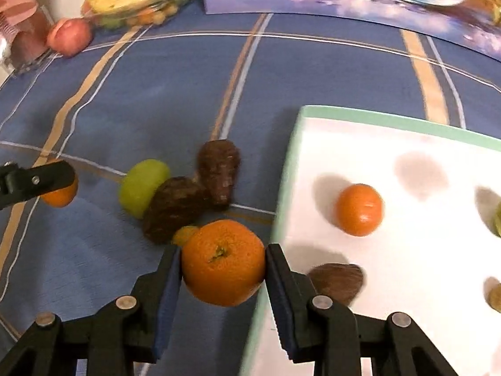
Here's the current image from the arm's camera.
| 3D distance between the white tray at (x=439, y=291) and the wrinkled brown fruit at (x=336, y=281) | 9.5 cm |
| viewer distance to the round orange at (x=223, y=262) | 10.3 cm |
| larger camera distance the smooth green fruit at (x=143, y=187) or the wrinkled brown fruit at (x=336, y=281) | the smooth green fruit |
